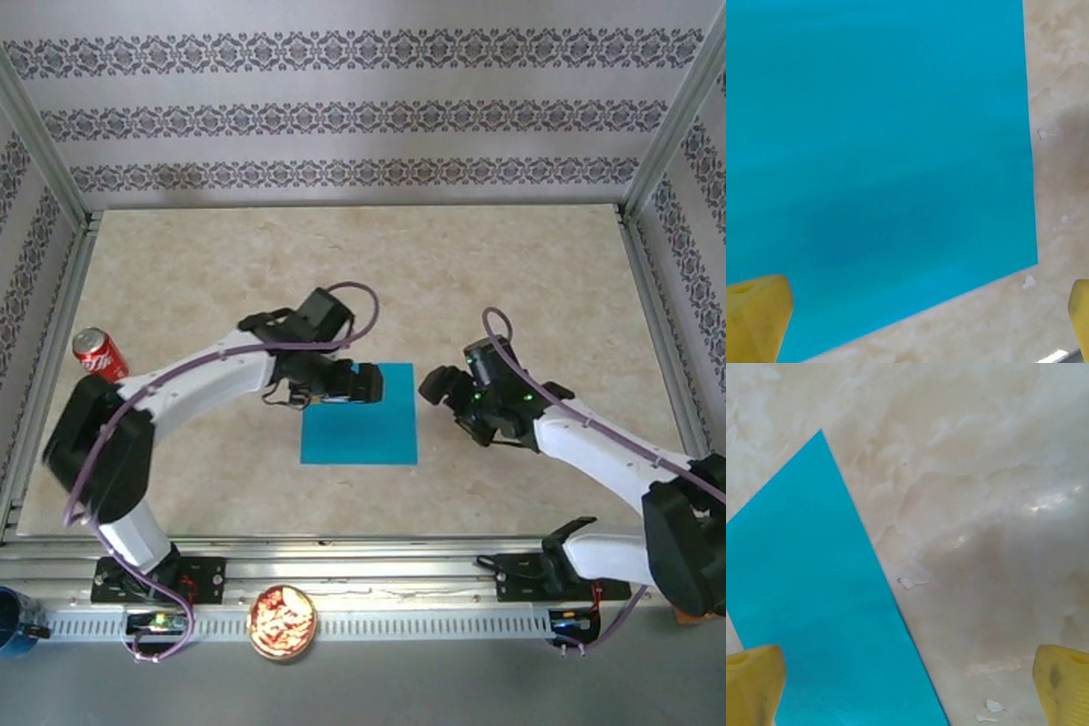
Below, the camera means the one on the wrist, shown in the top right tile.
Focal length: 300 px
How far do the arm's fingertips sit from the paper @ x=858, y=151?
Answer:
0.093 m
